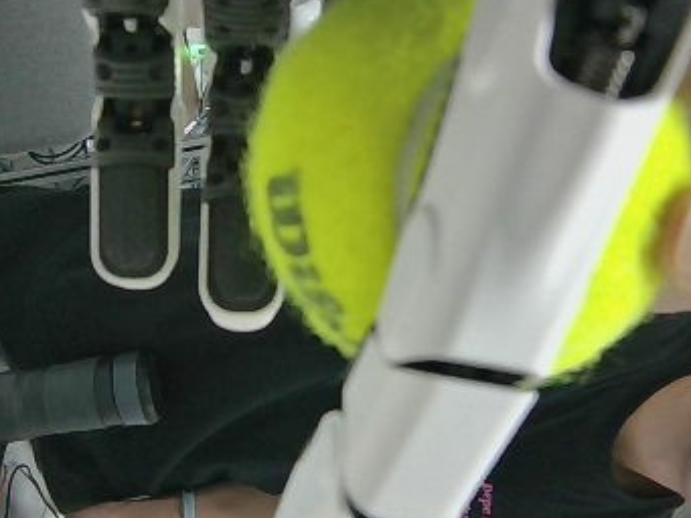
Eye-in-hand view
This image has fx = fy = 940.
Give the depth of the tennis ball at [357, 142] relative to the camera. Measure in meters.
0.101 m
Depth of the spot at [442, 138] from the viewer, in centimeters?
8.6 cm
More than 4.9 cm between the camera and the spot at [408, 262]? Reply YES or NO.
YES
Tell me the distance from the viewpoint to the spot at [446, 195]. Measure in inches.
3.4 in
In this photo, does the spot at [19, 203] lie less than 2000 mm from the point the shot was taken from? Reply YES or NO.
YES
